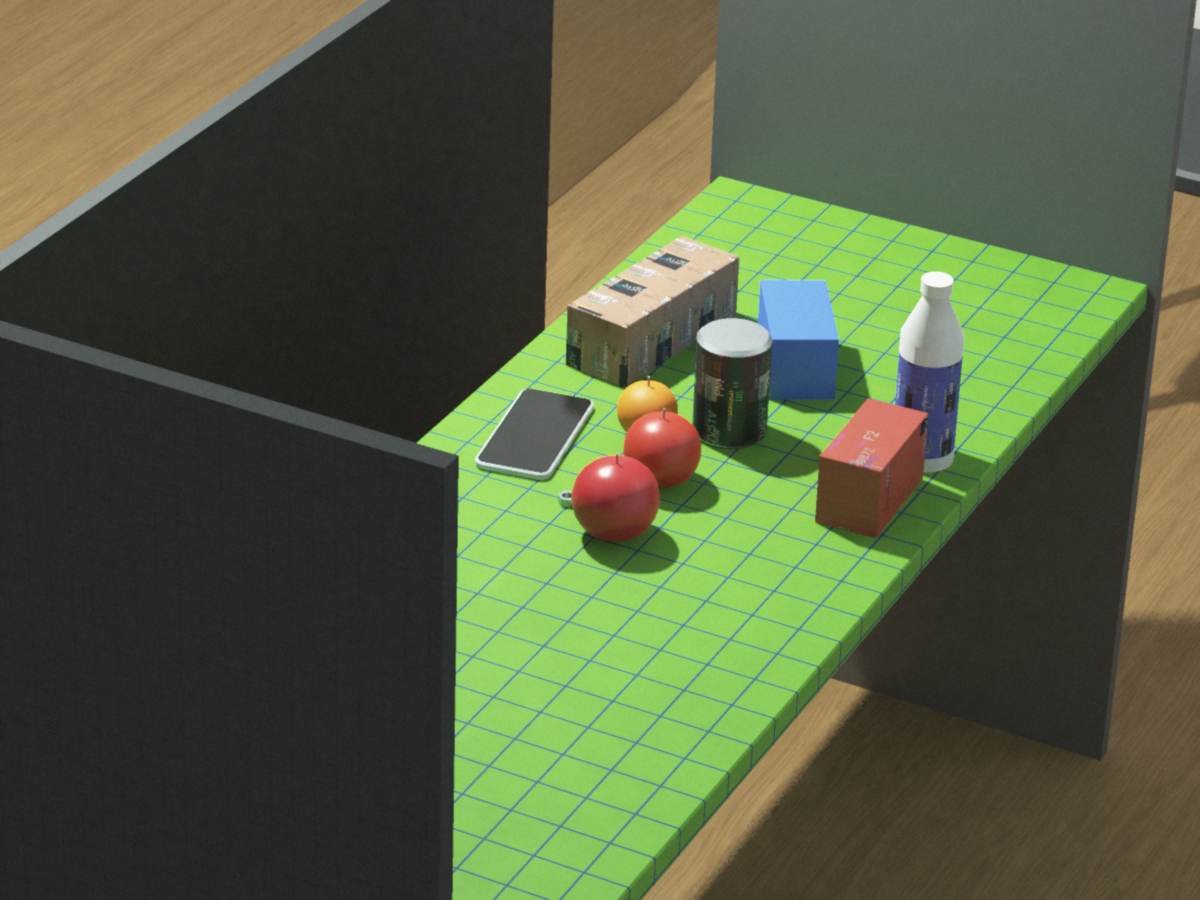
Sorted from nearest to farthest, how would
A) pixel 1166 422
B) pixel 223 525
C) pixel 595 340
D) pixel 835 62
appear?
1. pixel 223 525
2. pixel 595 340
3. pixel 835 62
4. pixel 1166 422

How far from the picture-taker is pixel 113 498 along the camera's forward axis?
2732 mm

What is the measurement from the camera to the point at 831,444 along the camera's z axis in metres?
3.62

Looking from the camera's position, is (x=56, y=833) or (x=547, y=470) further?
(x=547, y=470)

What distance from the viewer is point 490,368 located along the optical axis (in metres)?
4.39

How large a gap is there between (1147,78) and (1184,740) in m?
0.86

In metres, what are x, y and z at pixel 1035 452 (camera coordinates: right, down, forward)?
(0.482, 0.003, 4.238)

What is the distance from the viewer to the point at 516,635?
3454mm

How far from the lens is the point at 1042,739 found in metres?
4.41

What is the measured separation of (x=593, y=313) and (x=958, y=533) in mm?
687

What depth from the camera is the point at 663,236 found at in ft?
13.58

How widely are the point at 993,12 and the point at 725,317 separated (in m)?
0.43

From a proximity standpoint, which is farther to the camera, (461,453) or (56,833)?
(461,453)

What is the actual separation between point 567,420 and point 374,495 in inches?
45.93

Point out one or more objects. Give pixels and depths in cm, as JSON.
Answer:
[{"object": "box", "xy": [800, 339], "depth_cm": 380.5}]

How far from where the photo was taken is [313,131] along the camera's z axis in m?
3.86

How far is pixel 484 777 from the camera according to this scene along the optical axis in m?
3.26

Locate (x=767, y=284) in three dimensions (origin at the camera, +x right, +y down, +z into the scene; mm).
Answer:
(171, -169, 3903)
